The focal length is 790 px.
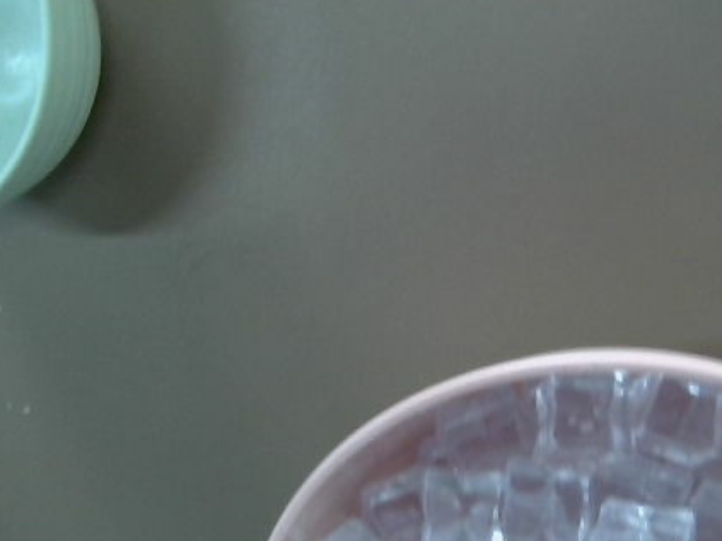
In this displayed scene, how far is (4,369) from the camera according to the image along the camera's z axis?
1.181ft

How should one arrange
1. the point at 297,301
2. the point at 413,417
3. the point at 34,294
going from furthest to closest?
1. the point at 34,294
2. the point at 297,301
3. the point at 413,417

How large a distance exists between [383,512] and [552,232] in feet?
0.356

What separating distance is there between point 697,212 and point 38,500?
11.97 inches

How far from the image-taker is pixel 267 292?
0.306 meters

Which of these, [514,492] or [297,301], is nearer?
[514,492]

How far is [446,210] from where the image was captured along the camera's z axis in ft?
0.901

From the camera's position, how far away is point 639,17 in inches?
9.54

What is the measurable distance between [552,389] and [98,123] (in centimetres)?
21.5

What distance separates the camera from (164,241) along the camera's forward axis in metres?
0.319

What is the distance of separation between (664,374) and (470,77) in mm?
127

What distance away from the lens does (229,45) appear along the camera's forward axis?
11.65 inches

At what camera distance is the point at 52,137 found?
274mm

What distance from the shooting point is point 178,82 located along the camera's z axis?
1.004ft

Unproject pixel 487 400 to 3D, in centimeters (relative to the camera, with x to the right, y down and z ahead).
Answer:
(3.2, 3.3, 20.0)

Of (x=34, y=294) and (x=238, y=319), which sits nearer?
(x=238, y=319)

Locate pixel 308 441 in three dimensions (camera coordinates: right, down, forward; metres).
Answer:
(-0.020, 0.067, 0.309)

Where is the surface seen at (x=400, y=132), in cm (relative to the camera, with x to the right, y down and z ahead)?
(1.4, -4.8, 27.7)

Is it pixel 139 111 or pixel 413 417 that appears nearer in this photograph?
pixel 413 417

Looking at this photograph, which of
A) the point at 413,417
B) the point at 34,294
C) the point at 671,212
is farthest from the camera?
the point at 34,294

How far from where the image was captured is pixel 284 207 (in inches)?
11.71

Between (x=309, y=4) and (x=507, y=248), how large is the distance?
0.110 metres

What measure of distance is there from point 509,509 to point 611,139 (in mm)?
122
